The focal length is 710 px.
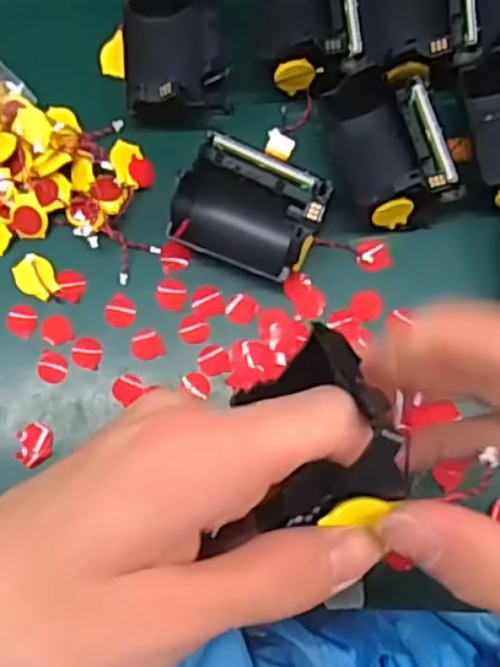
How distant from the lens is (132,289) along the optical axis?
372 millimetres

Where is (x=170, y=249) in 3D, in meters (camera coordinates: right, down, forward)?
(-0.043, -0.043, 0.375)

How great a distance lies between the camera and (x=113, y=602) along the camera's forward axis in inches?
6.26

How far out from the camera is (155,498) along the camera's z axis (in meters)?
0.161

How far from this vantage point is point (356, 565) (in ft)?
0.590

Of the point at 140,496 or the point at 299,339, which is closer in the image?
the point at 140,496

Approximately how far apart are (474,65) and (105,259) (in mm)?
206

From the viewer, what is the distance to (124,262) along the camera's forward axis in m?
0.372

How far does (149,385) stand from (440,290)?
0.161 meters

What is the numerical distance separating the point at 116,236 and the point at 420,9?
0.637 ft

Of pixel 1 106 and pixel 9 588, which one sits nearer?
pixel 9 588

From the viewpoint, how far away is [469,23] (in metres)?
0.362

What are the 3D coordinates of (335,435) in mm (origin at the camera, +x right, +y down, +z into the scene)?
(21, 26, 177)

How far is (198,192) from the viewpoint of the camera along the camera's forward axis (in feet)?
1.225

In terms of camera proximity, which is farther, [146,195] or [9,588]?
[146,195]

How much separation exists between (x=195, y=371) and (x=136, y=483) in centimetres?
20.4

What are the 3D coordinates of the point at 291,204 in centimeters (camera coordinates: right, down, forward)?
(2.0, -6.4, 36.3)

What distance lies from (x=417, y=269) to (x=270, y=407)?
0.233 meters

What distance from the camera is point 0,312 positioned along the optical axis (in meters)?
0.376

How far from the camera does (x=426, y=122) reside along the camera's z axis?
0.363 metres

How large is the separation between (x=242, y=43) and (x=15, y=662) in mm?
316
